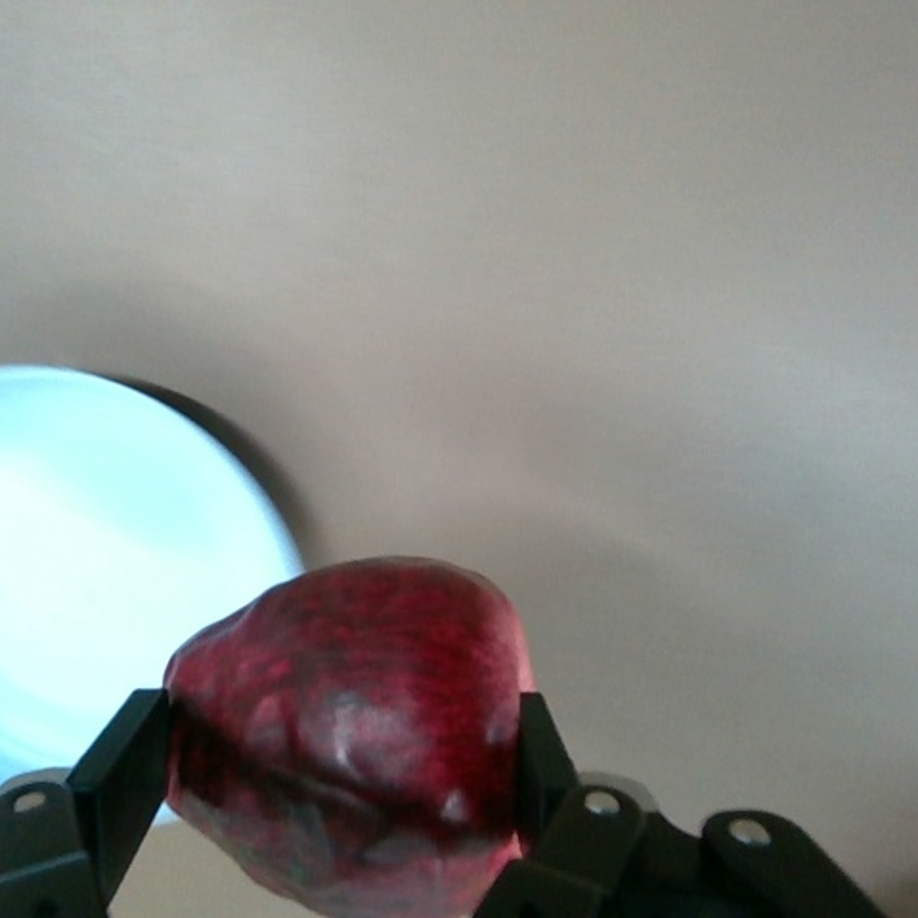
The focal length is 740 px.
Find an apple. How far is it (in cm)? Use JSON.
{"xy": [345, 737], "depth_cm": 12.8}
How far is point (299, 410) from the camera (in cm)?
29.5
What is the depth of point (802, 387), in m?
0.277
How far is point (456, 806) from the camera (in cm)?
12.6
